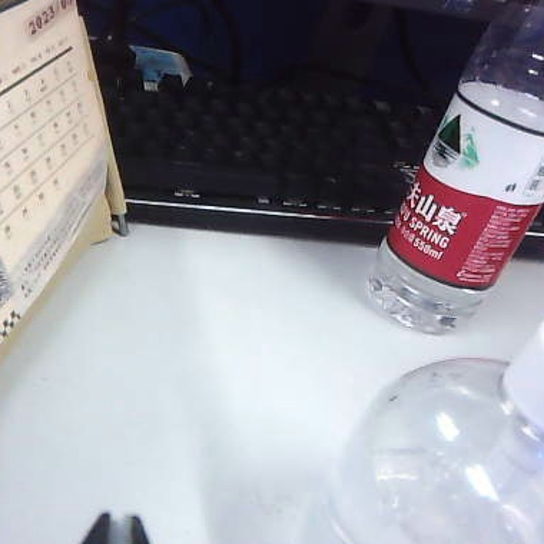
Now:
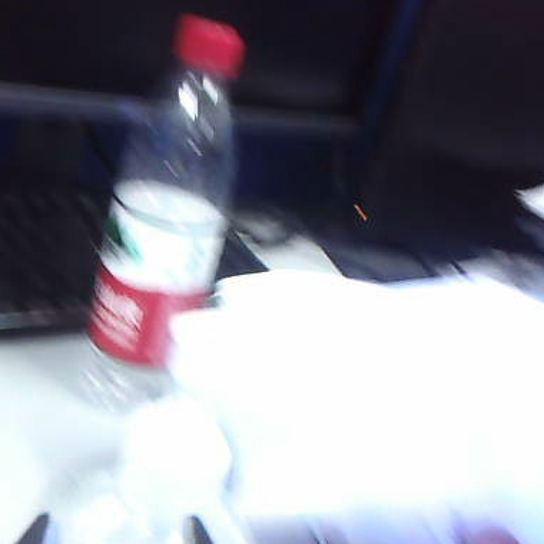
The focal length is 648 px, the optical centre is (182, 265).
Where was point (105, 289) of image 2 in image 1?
[420, 194]
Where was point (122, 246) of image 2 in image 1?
[456, 149]
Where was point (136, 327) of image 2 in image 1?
[453, 238]
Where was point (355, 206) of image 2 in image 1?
out of view
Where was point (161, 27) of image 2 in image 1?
out of view
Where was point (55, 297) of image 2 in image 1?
[347, 200]
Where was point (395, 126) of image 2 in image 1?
out of view
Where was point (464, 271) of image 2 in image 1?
out of view
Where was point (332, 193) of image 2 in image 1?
out of view
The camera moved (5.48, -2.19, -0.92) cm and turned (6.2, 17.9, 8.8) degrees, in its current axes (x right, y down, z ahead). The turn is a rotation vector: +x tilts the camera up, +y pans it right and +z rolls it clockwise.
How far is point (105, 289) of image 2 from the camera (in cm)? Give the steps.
Same point in image 1: (420, 194)
Lens distortion: small
Without the rotation = (420, 194) rotated by (-6.2, -17.9, -8.8) degrees = (200, 249)
Disparity in x = 200 - 105 = 95 px
Pixels from centre = 200 - 182 = 18 px
Depth = (focal length * move right - pixels from centre * move ahead) / disparity = (648 * 5.48 - 18 * (-0.92)) / 95 = (3551.04 - (-16.56)) / 95 = 3567.6 / 95 = 37.6 cm
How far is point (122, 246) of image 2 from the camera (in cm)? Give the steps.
Same point in image 1: (456, 149)
Lens distortion: small
Without the rotation = (456, 149) rotated by (-6.2, -17.9, -8.8) degrees = (224, 204)
Disparity in x = 224 - 122 = 102 px
Pixels from centre = 224 - 182 = 42 px
Depth = (focal length * move right - pixels from centre * move ahead) / disparity = (648 * 5.48 - 42 * (-0.92)) / 102 = (3551.04 - (-38.64)) / 102 = 3589.68 / 102 = 35.2 cm
